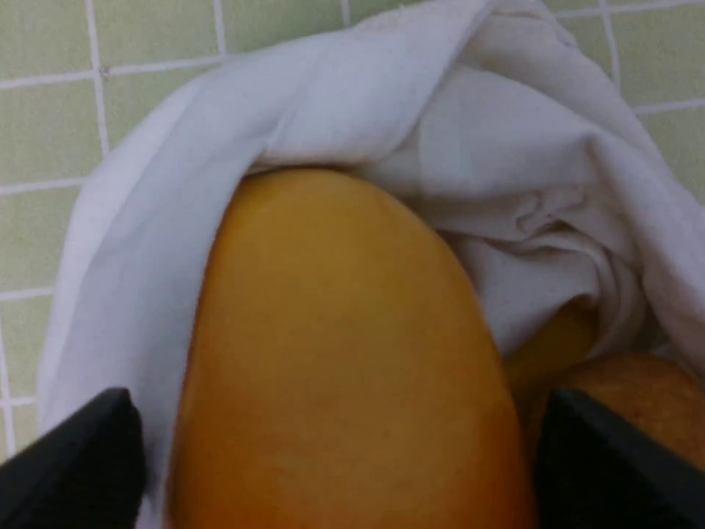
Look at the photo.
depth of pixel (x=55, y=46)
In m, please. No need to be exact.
I'd estimate 0.24 meters.
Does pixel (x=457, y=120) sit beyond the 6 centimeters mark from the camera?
Yep.
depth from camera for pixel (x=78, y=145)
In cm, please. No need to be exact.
24 centimeters from the camera.
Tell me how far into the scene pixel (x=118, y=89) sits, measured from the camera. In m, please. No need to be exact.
Maybe 0.24 meters.
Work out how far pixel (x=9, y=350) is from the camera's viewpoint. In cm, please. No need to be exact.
It's roughly 24 centimeters from the lens.
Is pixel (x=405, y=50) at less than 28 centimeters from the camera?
Yep.
